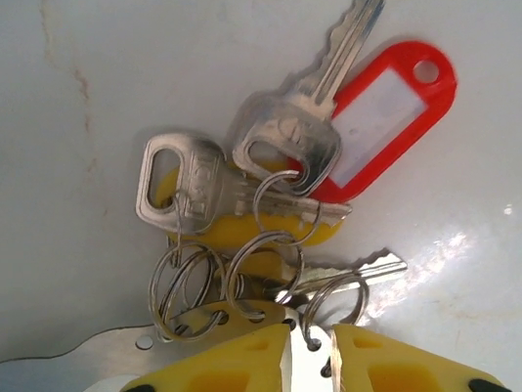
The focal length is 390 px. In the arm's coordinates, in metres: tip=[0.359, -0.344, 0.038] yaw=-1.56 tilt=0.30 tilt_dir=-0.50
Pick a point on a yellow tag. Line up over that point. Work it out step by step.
Yellow tag: pixel (255, 228)
Where the gripper would land: (303, 314)
Gap right in the image ≈ -0.012 m
Gap up in the image ≈ 0.026 m
Image right, in the arm's axes = (cos(yaw), sin(yaw)) = (cos(-1.56), sin(-1.56)) = (0.011, -1.000)
Image up, in the arm's axes = (-sin(yaw), cos(yaw)) = (1.000, 0.011)
Move = gap right × image right + gap up × image up = -0.012 × (0.011, -1.000) + 0.026 × (1.000, 0.011) = (0.026, 0.012) m
Target = tip + move = (0.359, -0.344) + (0.026, 0.012) = (0.385, -0.332) m
Distance to move = √(0.026² + 0.012²) = 0.029 m
Lined up before moving (within 0.02 m)? 0.029 ≥ 0.02, so no
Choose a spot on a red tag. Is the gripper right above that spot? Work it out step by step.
Red tag: pixel (383, 123)
Where the gripper would land: (303, 314)
Gap right in the image ≈ 0.023 m
Gap up in the image ≈ 0.052 m
Image right, in the arm's axes = (cos(yaw), sin(yaw)) = (cos(-1.56), sin(-1.56)) = (0.011, -1.000)
Image up, in the arm's axes = (-sin(yaw), cos(yaw)) = (1.000, 0.011)
Move = gap right × image right + gap up × image up = 0.023 × (0.011, -1.000) + 0.052 × (1.000, 0.011) = (0.052, -0.022) m
Target = tip + move = (0.359, -0.344) + (0.052, -0.022) = (0.411, -0.366) m
Distance to move = √(0.052² + (-0.022)²) = 0.056 m
Lined up (within 0.02 m)? 0.056 ≥ 0.02, so no
